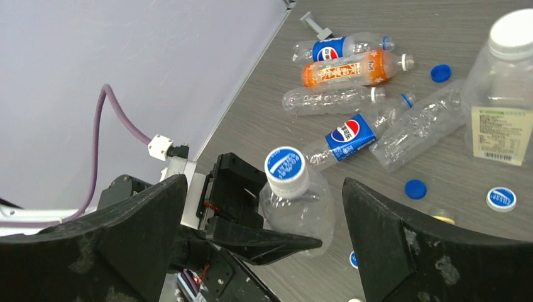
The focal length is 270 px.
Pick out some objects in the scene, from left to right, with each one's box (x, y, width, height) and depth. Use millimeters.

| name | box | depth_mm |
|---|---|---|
| white bottle cap | [265, 147, 44, 51] | 188 |
| gray plastic part | [300, 12, 32, 28] | 717 |
| blue bottle cap | [404, 179, 23, 20] | 424 |
| blue bottle cap | [431, 64, 20, 19] | 477 |
| blue bottle cap | [486, 187, 31, 26] | 354 |
| white bottle cap | [488, 9, 45, 51] | 230 |

